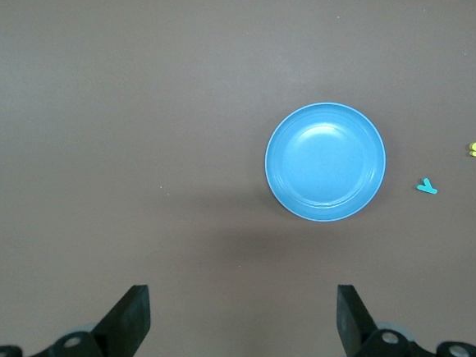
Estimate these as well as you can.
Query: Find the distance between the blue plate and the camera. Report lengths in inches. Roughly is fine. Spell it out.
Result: twenty-one inches
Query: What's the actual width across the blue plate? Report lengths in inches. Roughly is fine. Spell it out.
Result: eight inches
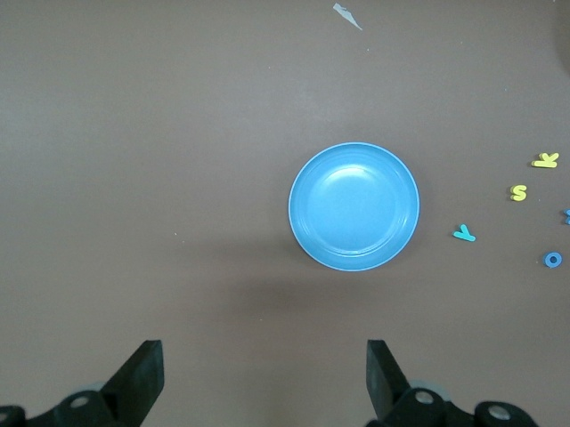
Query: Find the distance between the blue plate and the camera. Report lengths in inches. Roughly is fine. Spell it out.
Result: twenty-one inches
